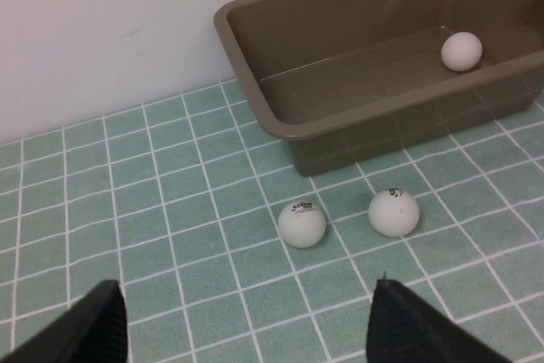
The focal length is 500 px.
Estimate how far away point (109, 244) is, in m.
0.468
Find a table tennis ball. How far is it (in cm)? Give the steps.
Pixel: (393, 212)
Edge pixels: (374, 198), (413, 227)
Size in the image = sqrt((413 - 374)**2 + (227 - 198)**2) = 49 px
Physical size ~ 3.9 cm
Depth = focal length * physical size / size in the image = 500 * 3.9 / 49 = 39.8 cm
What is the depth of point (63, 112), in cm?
59.0
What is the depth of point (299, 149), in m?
0.439
